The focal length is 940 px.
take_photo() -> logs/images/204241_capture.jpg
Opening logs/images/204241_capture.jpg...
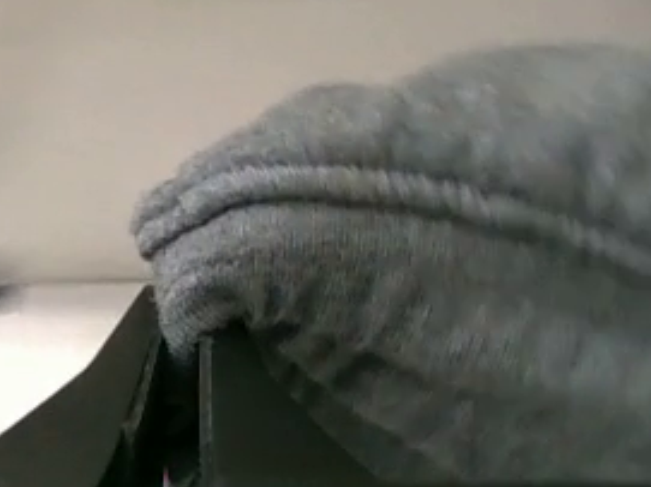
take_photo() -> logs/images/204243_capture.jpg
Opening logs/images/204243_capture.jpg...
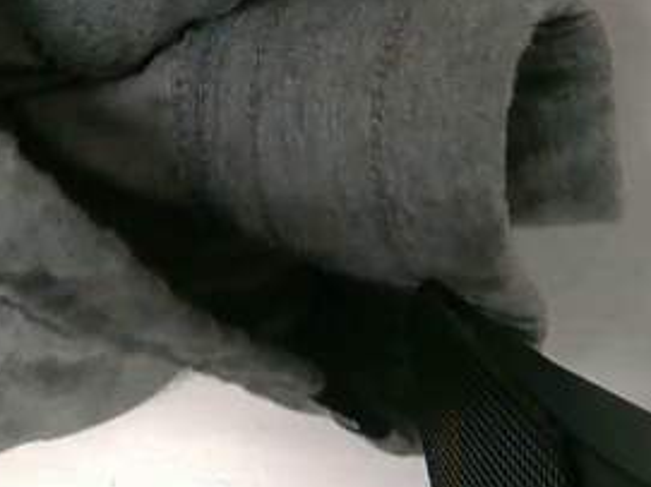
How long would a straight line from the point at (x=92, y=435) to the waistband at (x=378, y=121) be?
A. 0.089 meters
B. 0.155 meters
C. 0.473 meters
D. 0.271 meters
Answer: B
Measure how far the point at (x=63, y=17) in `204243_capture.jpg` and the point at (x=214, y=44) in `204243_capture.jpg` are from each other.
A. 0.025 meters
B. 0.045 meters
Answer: A
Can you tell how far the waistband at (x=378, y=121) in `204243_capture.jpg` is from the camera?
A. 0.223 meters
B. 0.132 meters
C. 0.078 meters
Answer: B
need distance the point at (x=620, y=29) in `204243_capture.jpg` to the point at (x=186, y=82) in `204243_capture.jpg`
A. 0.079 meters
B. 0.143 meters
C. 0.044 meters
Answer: A
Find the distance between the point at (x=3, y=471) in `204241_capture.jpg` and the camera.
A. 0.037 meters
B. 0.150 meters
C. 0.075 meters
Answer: C
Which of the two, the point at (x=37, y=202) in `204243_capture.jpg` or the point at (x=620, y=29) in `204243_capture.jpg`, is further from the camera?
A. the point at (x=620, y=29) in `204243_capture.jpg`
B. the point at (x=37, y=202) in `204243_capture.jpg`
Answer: A
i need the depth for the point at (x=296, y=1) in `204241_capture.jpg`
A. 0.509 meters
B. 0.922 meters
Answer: A
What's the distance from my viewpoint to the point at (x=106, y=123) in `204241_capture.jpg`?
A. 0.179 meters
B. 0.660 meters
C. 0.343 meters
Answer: B
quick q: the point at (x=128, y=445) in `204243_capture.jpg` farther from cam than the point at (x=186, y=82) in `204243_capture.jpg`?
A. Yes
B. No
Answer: A
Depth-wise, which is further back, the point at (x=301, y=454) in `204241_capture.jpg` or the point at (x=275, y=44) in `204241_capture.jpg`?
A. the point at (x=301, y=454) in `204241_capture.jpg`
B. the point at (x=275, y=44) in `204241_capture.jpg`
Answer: B
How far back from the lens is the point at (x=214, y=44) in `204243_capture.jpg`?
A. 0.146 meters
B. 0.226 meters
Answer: A
